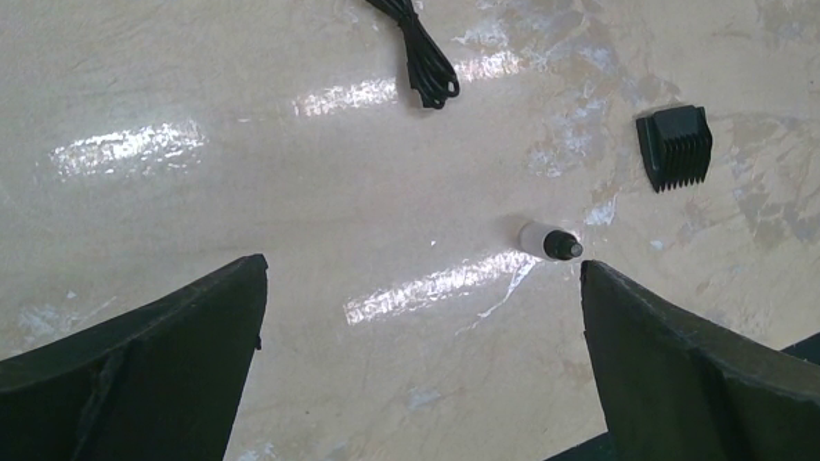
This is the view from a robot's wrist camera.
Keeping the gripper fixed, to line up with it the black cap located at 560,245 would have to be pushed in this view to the left.
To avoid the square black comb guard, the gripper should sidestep left.
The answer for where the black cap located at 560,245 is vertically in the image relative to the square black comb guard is down.
